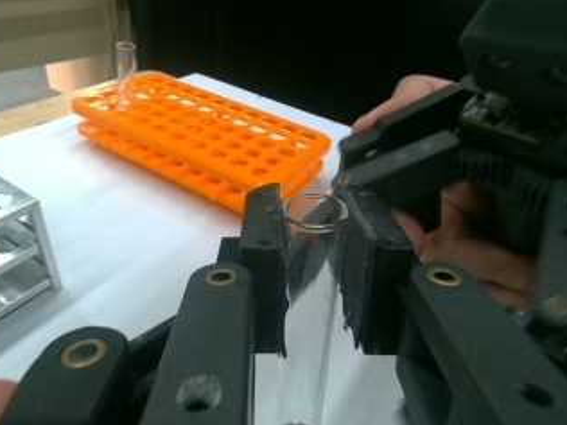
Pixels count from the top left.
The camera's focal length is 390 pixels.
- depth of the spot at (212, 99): 43 cm
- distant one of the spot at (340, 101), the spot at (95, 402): the spot at (340, 101)
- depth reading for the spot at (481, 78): 13 cm
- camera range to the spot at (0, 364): 21 cm
